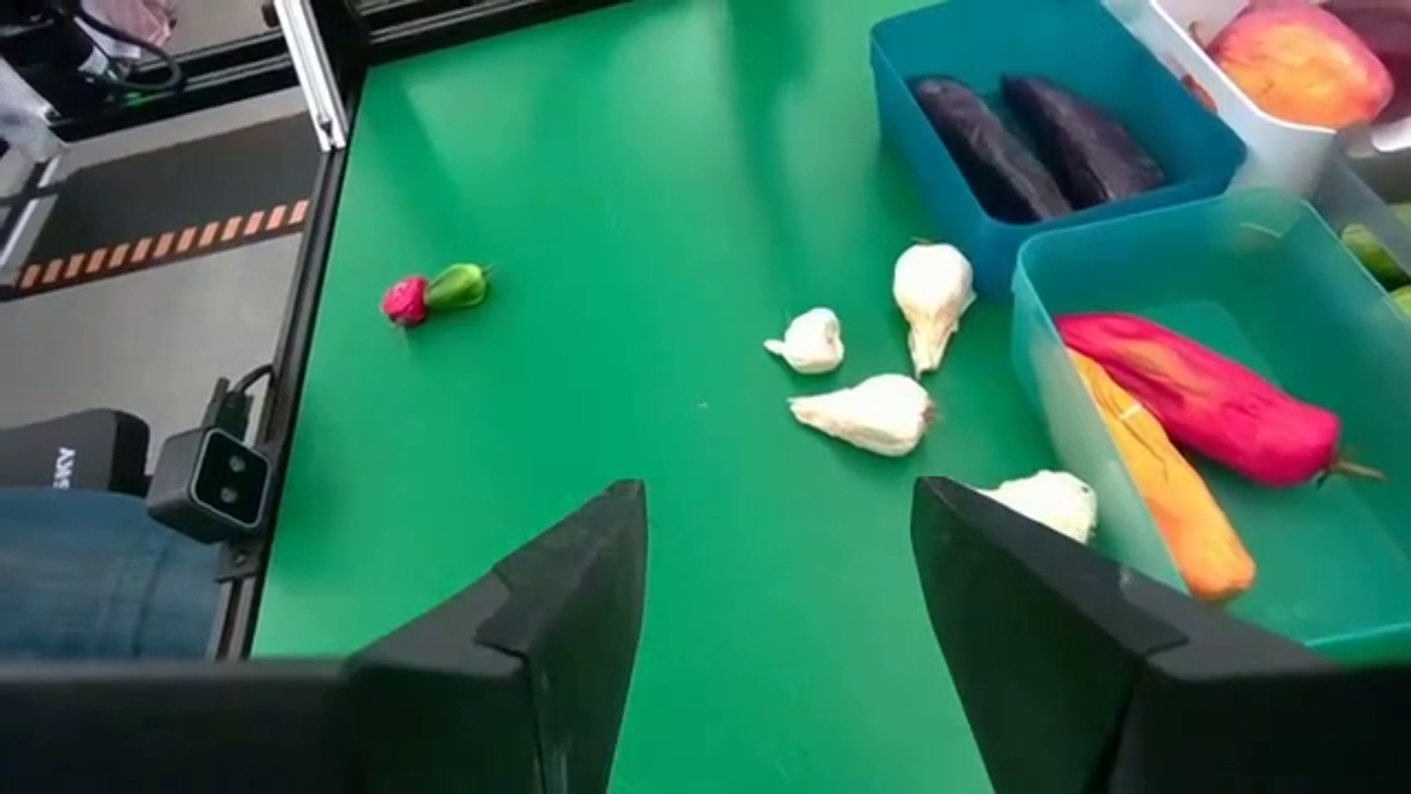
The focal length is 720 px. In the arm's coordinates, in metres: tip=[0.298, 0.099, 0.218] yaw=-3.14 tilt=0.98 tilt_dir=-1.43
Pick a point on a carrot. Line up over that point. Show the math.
Carrot: at (1213, 559)
Spot straight below the gripper: (837, 747)
Error right in the image ≈ 0.147 m
Error up in the image ≈ 0.055 m
Image right, in the arm's axes = (cos(yaw), sin(yaw)) = (cos(-3.14), sin(-3.14)) = (-1.000, -0.002)
Image up, in the arm's axes = (-sin(yaw), cos(yaw)) = (0.002, -1.000)
Move = error right × image right + error up × image up = 0.147 × (-1.000, -0.002) + 0.055 × (0.002, -1.000) = (-0.147, -0.055) m
Goal = tip + move = (0.298, 0.099) + (-0.147, -0.055) = (0.151, 0.044) m
Length of the move = √((-0.147)² + (-0.055)²) = 0.157 m
Already lined up (within 0.02 m)? 0.157 ≥ 0.02, so no
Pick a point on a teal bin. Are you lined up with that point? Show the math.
Teal bin: at (973, 40)
Spot straight below the gripper: (837, 747)
Error right in the image ≈ 0.128 m
Error up in the image ≈ 0.395 m
Image right, in the arm's axes = (cos(yaw), sin(yaw)) = (cos(-3.14), sin(-3.14)) = (-1.000, -0.002)
Image up, in the arm's axes = (-sin(yaw), cos(yaw)) = (0.002, -1.000)
Move = error right × image right + error up × image up = 0.128 × (-1.000, -0.002) + 0.395 × (0.002, -1.000) = (-0.127, -0.395) m
Goal = tip + move = (0.298, 0.099) + (-0.127, -0.395) = (0.171, -0.296) m
Length of the move = √((-0.127)² + (-0.395)²) = 0.415 m
Lined up (within 0.02 m)? 0.415 ≥ 0.02, so no
